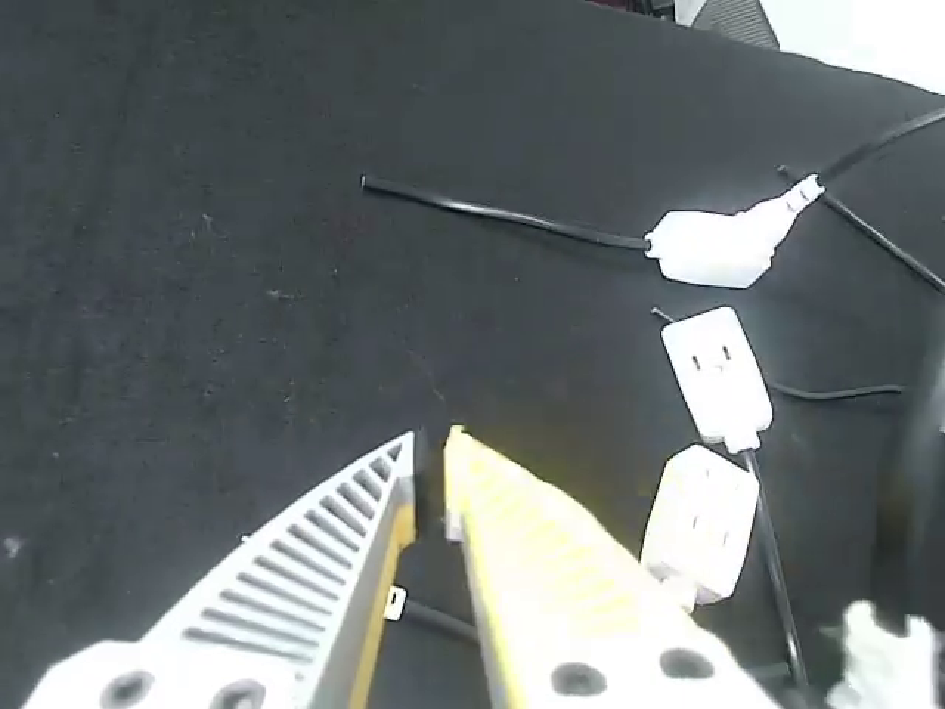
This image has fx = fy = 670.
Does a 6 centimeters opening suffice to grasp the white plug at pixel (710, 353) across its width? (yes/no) yes
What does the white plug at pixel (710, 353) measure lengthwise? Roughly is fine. 5 centimeters
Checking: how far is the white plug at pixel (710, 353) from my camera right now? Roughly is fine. 26 centimeters
